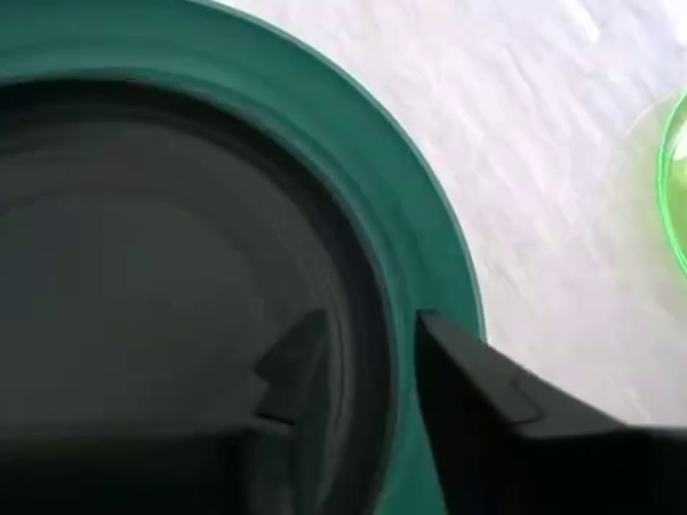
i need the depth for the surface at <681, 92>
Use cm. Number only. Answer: 25.2
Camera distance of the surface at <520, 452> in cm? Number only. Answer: 6.1
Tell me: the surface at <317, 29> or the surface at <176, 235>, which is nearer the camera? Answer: surface at <176, 235>
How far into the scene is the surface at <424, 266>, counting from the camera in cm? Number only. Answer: 16.8
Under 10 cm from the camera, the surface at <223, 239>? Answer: no
